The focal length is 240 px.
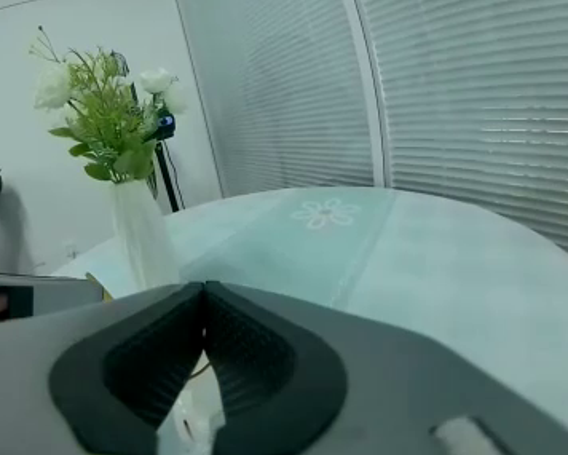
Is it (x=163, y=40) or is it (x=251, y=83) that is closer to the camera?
(x=251, y=83)

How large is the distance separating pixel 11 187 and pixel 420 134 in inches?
80.14

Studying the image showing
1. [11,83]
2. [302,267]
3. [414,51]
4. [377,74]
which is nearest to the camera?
[302,267]

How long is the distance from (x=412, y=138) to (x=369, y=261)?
1.245 feet

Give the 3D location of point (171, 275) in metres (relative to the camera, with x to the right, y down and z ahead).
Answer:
(-0.147, 0.071, 0.311)

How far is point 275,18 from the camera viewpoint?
2.174 ft

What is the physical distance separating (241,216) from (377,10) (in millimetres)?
645

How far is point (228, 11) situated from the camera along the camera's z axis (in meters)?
0.78

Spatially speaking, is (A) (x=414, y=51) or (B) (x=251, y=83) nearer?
(A) (x=414, y=51)

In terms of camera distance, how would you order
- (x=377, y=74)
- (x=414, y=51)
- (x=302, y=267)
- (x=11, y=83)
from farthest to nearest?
(x=11, y=83) → (x=377, y=74) → (x=414, y=51) → (x=302, y=267)

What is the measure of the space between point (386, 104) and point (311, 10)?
0.37m

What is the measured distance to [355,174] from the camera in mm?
786

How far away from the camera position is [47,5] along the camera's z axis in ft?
1.97

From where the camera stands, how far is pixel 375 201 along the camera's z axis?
615mm

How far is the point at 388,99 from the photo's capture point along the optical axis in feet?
1.95

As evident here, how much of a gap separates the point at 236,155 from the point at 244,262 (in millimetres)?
944

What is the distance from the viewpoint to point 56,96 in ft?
0.36

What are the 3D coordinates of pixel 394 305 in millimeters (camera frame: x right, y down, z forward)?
(149, 107, 338)

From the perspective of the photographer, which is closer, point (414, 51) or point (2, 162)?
point (414, 51)

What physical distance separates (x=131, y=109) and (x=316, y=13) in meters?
0.70

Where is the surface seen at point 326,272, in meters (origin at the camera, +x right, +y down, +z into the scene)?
(0.069, 0.073, 0.418)

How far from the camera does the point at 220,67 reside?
3.319 ft

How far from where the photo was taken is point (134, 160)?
0.752ft
